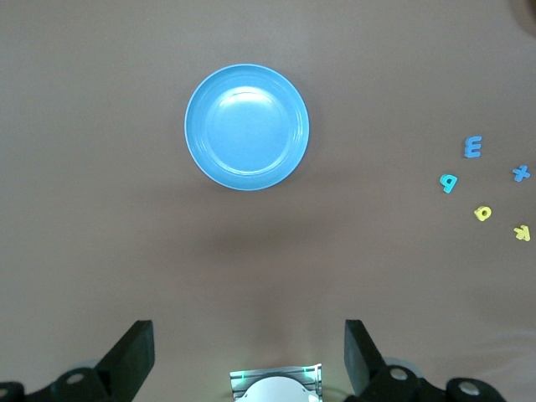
Width of the blue plate at (x=246, y=121) please.
[A] 51.1 cm
[B] 19.6 cm
[C] 12.1 cm
[D] 31.6 cm
[B]
